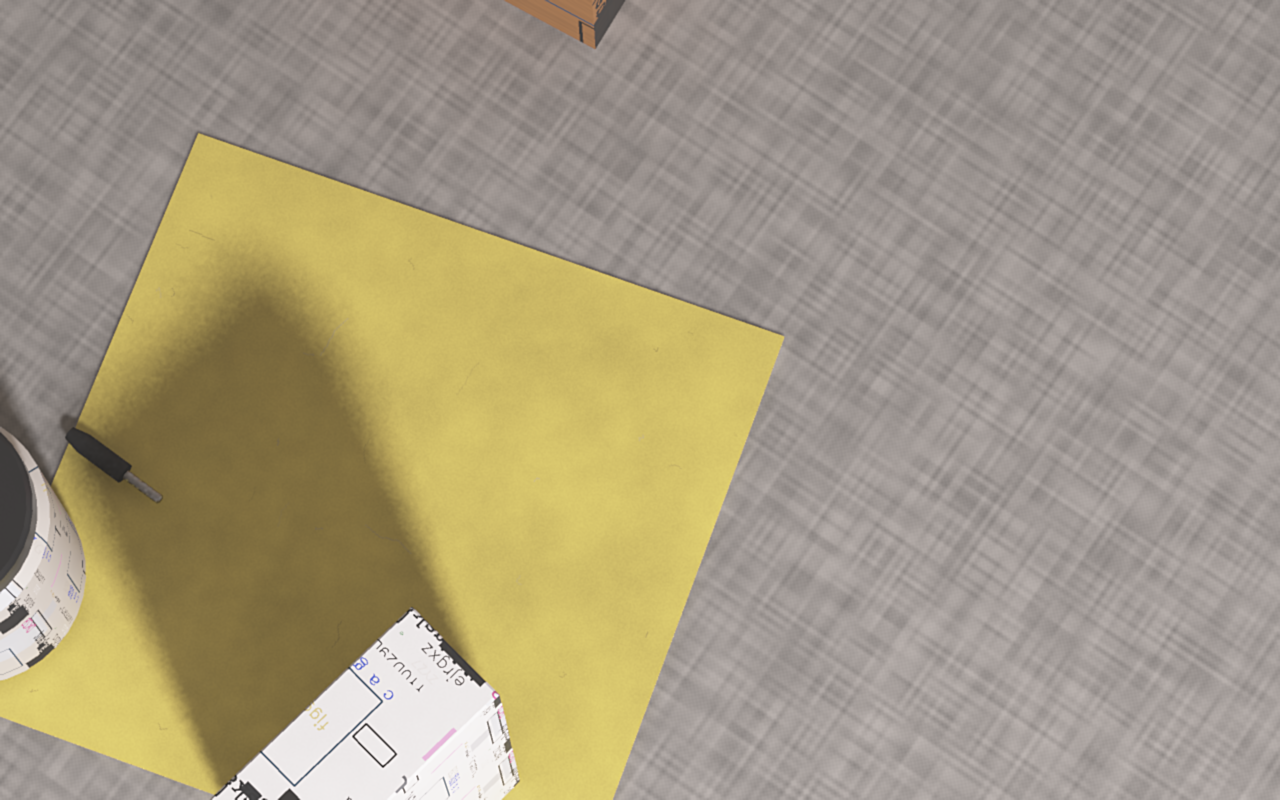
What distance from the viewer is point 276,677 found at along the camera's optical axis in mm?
1538

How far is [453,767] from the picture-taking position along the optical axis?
4.583 feet

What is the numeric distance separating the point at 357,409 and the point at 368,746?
23.9cm

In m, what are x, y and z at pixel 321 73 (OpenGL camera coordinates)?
(-0.129, 0.132, -1.606)

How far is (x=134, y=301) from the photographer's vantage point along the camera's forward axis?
157.9 cm

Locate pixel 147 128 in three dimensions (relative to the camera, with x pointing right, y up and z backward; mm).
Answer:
(-198, 109, -1600)

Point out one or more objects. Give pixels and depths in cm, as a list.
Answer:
- plug [108,461]: 155.3 cm

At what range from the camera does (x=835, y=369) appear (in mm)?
1570

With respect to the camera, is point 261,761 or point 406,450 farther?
point 406,450

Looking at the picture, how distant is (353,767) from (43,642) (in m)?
0.211

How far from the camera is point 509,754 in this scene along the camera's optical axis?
1463mm

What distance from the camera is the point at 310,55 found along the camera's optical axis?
5.276ft

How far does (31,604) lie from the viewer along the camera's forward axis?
57.91 inches

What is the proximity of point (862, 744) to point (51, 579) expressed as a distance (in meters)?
0.316

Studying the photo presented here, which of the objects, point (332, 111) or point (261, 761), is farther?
point (332, 111)

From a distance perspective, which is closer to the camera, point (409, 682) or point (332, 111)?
point (409, 682)

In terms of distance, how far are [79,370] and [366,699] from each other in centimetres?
27.3

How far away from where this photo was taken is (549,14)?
159.7 centimetres
